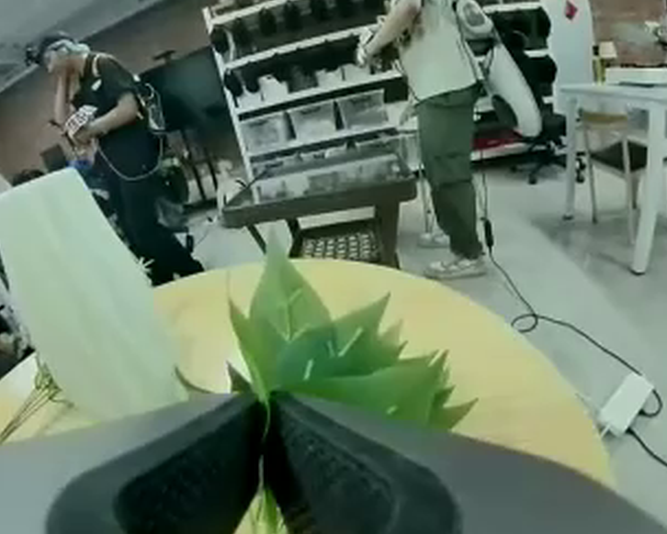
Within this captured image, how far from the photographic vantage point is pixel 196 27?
2770mm

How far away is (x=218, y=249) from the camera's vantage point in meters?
2.486

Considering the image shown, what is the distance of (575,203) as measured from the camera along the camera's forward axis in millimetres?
2002

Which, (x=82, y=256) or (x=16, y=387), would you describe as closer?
(x=82, y=256)

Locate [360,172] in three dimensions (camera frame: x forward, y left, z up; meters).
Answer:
(1.127, -0.100, 0.324)

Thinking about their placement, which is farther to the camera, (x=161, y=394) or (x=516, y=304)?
(x=516, y=304)

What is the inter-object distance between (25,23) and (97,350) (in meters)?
4.878

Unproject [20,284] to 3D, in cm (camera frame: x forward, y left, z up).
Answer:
(11.3, 14.2, -1.2)

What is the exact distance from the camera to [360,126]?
9.176ft

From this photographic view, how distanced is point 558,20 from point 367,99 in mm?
1878

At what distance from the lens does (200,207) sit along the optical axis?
3.596m

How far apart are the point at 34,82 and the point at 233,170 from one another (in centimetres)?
313.8

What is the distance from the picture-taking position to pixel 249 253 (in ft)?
7.584

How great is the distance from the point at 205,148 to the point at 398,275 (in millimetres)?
3420

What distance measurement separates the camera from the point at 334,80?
2.665 m

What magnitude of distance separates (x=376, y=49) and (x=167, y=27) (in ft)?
9.704

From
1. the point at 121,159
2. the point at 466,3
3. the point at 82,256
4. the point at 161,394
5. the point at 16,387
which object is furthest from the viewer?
the point at 121,159

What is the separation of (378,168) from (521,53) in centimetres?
195.7

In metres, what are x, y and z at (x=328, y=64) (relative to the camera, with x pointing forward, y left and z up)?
(2.585, 0.002, 1.740)

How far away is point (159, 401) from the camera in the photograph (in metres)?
0.161

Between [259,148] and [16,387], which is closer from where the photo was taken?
[16,387]

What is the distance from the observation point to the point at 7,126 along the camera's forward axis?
10.219ft

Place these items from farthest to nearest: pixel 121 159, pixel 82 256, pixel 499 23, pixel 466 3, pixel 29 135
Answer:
pixel 29 135
pixel 499 23
pixel 121 159
pixel 466 3
pixel 82 256
